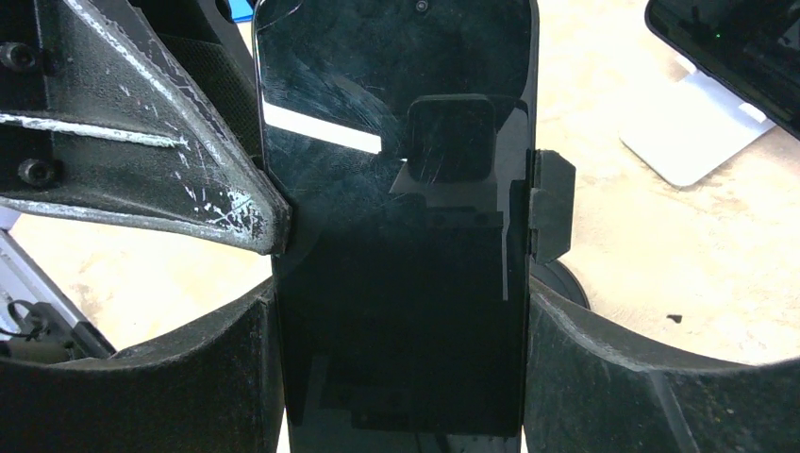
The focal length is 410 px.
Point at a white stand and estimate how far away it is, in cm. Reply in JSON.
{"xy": [695, 125], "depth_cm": 29.2}
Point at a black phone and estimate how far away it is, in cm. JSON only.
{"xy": [734, 35], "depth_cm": 23.8}
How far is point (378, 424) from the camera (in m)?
0.118
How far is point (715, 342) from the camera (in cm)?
25.6
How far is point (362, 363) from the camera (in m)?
0.114
